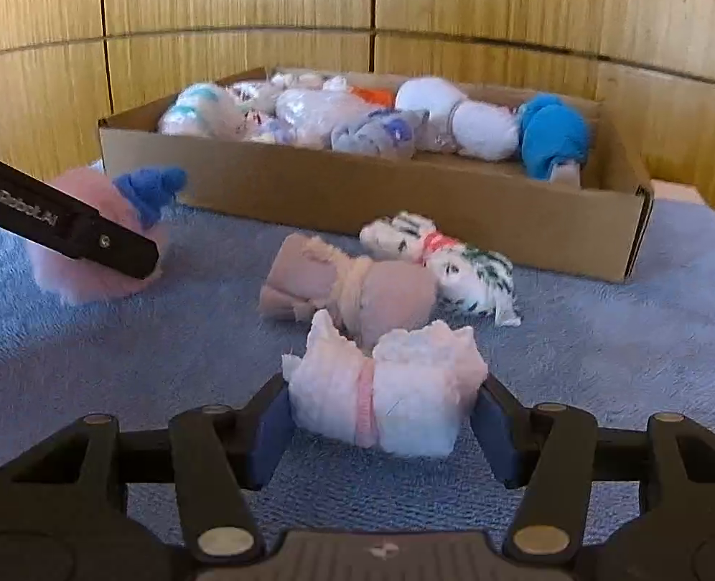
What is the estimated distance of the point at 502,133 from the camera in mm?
333

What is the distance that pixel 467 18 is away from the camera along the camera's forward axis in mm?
370

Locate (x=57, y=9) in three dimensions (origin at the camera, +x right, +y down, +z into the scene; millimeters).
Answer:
(-368, -332, 511)

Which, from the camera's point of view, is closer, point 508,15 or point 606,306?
point 606,306

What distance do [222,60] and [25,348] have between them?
14.72 inches

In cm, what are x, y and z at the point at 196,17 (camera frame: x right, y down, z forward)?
(-15.9, -26.1, 45.6)

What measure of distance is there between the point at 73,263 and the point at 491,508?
0.182 metres

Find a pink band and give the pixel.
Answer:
[366,404]

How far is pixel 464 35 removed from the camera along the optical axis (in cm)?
38.1

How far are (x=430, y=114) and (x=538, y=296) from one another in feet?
0.588

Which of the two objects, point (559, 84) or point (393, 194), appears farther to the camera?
point (559, 84)

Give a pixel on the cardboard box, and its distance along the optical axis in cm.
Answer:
(386, 196), 24.3 cm

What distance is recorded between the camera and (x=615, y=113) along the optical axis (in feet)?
1.196

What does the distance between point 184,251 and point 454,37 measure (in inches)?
10.81

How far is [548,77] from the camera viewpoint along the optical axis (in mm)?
371

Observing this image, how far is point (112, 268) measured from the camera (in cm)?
20.7

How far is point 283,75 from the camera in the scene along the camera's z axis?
1.476ft

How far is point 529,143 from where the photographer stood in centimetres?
31.7
